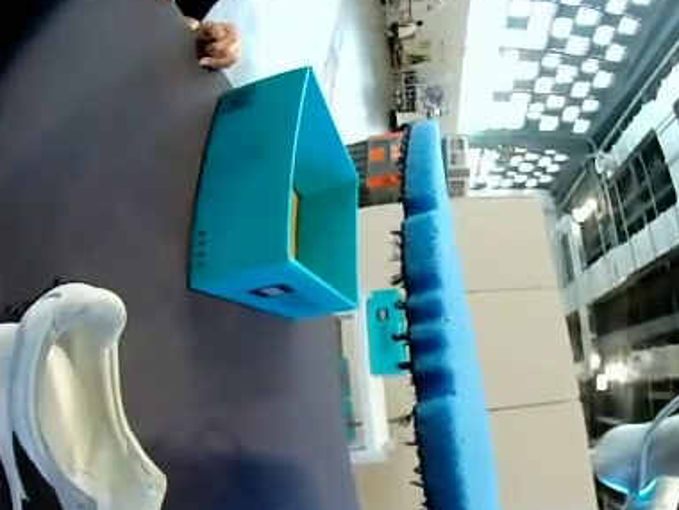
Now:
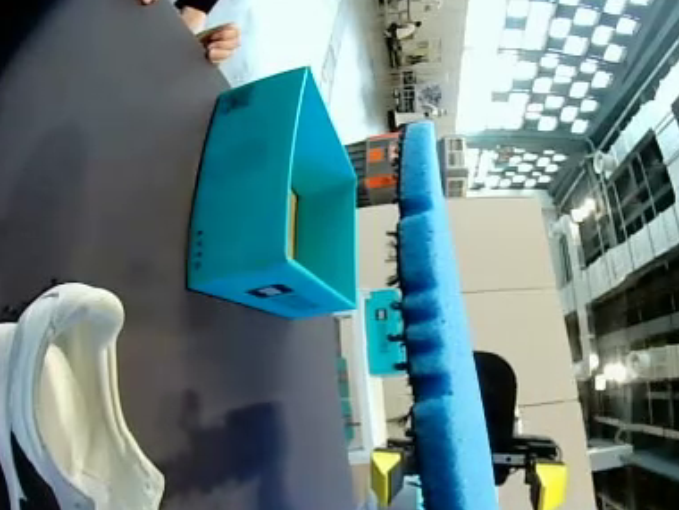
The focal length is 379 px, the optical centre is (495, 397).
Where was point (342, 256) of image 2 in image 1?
[343, 256]
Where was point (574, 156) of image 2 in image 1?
[575, 156]
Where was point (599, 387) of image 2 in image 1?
[600, 387]
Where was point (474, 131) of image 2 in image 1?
[475, 131]
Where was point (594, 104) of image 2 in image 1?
[595, 104]
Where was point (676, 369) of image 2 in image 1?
[677, 369]
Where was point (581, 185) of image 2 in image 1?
[583, 185]
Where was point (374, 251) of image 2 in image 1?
[376, 251]
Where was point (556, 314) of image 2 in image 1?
[558, 313]
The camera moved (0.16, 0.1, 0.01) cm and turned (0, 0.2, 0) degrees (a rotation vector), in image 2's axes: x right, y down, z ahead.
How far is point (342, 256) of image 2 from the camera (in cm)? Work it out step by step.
In image 1: (343, 256)
Lens distortion: too large to triangulate
Depth by eye ~ 67.2 cm
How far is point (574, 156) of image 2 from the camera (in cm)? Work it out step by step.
In image 1: (575, 156)
Lens distortion: too large to triangulate
Depth by eye ~ 731.2 cm
